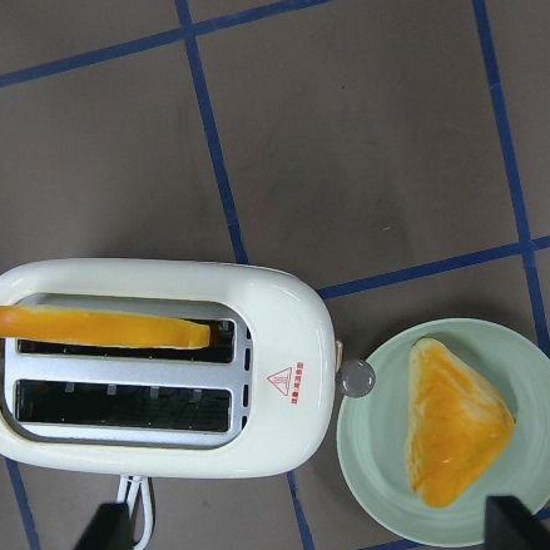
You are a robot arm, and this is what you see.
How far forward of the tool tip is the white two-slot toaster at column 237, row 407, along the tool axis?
Around 0.188 m forward.

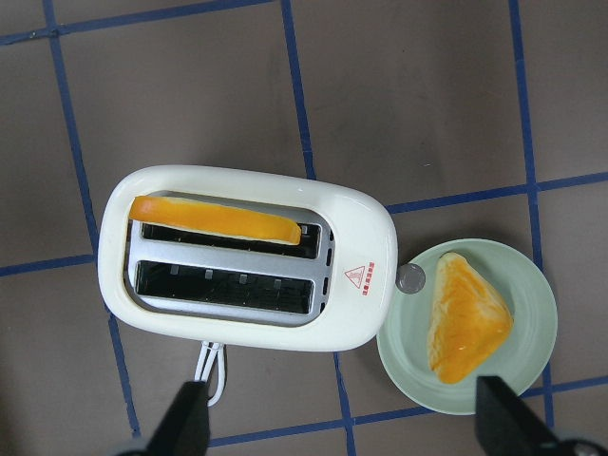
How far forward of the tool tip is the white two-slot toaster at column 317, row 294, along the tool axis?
Around 0.170 m forward.

